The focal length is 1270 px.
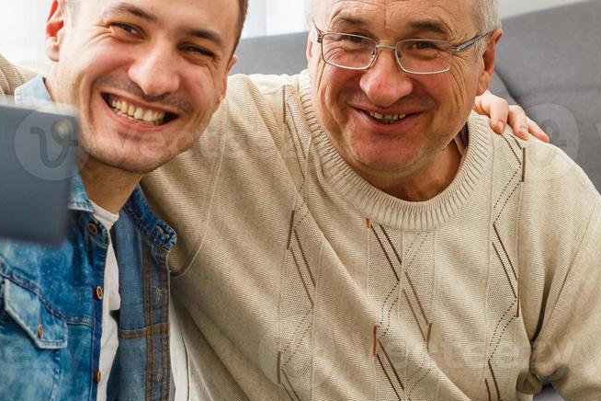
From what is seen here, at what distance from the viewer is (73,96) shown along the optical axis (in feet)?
4.20

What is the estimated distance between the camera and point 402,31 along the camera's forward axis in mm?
1454

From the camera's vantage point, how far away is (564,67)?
2378mm

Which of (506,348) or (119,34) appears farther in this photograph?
(506,348)

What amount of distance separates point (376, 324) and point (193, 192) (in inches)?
10.6

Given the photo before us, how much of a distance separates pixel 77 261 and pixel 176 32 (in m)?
0.25

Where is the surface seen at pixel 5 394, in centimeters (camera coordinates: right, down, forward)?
(-28, 18, 122)

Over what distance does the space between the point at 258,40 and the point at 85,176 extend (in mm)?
873

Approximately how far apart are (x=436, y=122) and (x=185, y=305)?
1.21ft

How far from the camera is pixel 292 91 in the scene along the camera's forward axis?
1591mm

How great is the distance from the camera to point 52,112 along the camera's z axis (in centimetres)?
81

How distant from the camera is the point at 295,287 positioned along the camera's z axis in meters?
1.49

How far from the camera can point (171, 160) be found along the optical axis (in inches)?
57.1

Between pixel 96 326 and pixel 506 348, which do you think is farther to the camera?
pixel 506 348

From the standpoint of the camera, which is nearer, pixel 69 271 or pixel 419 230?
pixel 69 271

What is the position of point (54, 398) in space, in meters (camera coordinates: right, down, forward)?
(-0.24, 0.19, 1.26)

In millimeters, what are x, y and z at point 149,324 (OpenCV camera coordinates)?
(-163, 133, 1386)

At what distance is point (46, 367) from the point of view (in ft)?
4.09

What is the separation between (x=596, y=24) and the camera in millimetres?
2493

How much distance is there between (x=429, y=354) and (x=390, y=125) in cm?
29

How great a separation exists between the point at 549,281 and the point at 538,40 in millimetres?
967
